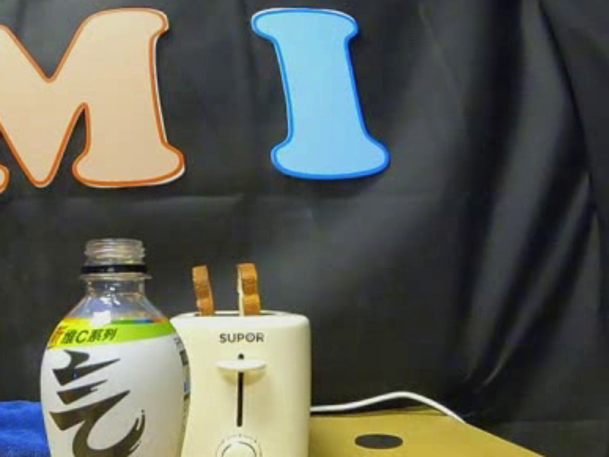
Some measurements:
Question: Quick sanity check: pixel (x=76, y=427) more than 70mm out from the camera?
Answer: yes

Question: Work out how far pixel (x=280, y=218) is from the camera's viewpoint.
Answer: 689mm or so.

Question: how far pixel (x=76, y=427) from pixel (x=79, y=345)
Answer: Estimated: 36mm.

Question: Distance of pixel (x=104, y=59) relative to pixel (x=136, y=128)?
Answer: Around 145mm.

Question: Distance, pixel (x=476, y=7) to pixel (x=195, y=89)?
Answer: About 499mm.

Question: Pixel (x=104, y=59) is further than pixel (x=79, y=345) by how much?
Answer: My estimate is 526mm.

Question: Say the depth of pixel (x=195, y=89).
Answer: It's 700mm away.

